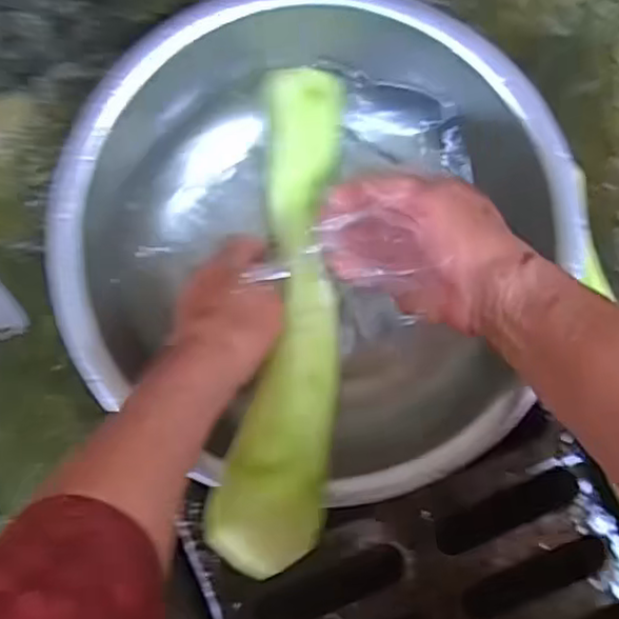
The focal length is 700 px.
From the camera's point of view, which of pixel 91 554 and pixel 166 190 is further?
pixel 166 190

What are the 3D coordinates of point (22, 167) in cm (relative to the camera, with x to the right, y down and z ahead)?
(-21.0, -10.3, 51.5)

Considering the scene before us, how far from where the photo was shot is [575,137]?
1.743 ft

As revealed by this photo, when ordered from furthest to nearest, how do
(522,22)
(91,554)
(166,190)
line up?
(522,22) > (166,190) > (91,554)

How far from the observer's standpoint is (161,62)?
1.472 feet

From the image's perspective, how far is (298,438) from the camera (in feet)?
1.24

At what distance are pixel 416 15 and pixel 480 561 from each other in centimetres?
37.5

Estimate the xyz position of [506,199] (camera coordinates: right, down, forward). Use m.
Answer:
(0.134, -0.075, 0.476)

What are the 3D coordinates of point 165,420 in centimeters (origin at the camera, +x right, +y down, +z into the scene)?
(-6.8, 5.2, 33.2)

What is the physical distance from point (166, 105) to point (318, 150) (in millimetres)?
106

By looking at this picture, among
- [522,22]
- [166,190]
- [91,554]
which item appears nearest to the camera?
[91,554]

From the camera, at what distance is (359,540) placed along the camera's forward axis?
1.642 feet

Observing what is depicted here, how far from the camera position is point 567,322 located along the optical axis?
34.1 centimetres

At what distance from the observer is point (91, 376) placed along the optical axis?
0.42m

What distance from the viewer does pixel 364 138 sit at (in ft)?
1.66

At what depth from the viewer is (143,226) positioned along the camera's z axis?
0.48 meters

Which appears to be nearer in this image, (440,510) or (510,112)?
(510,112)

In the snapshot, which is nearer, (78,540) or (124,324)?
(78,540)

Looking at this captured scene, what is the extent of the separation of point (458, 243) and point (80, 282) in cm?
22.5

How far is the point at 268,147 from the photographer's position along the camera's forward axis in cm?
48.7

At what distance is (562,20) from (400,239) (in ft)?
0.83

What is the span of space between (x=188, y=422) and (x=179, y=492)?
34 millimetres

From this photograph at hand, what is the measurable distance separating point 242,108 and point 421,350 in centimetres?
21.1
